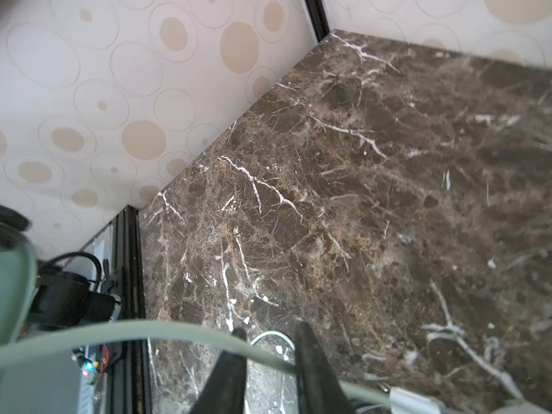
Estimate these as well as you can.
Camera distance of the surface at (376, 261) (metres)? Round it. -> 0.30 m
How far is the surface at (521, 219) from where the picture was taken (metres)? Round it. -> 0.25 m
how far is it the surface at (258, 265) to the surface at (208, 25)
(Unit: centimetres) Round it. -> 53 cm
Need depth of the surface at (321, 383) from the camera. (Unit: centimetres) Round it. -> 6 cm
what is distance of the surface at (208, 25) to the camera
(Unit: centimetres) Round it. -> 53 cm
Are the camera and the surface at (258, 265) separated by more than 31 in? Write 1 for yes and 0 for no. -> 0
